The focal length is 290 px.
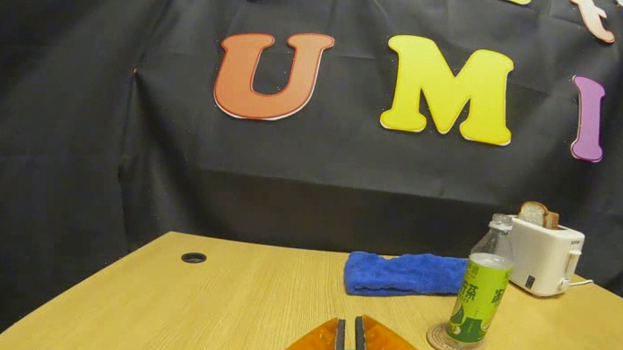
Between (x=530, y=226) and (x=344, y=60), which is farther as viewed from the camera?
(x=344, y=60)

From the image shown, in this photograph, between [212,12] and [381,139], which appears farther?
[212,12]

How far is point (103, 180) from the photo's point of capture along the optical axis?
2.059 ft

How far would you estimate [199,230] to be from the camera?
0.707m

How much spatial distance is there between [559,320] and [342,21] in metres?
0.937

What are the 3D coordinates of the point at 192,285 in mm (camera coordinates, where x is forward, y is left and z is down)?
(418, 206, 201)

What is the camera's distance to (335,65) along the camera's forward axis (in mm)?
678

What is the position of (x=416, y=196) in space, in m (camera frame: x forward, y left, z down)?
(0.615, -0.237, 0.053)

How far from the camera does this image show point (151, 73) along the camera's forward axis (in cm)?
70.5

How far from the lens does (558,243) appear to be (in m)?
0.370

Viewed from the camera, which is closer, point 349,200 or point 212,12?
point 349,200

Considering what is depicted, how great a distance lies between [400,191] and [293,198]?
24.5 centimetres

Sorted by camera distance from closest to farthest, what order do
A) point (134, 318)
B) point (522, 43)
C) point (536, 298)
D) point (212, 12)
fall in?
point (134, 318)
point (536, 298)
point (522, 43)
point (212, 12)

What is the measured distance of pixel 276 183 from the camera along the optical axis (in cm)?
66.3

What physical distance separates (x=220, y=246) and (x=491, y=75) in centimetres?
83.8

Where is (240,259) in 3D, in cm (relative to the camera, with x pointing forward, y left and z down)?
(56.4, 15.2, 19.6)

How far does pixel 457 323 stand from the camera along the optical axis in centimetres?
26.8

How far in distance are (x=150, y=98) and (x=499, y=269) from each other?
89.0 cm

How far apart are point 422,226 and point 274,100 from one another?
49.4cm

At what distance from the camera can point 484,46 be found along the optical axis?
24.08 inches

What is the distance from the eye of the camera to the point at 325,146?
2.158 ft

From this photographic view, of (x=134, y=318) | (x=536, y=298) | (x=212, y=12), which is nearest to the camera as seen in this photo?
(x=134, y=318)

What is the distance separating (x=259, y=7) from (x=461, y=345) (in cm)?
101.4
